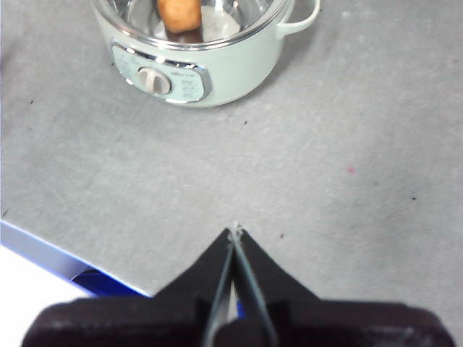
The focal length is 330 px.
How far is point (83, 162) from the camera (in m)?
0.435
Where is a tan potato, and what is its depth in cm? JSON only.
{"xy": [181, 14], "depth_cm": 40.3}
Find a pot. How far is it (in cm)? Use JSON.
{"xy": [210, 65], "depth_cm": 35.8}
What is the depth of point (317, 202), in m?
0.431
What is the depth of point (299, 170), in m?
0.444
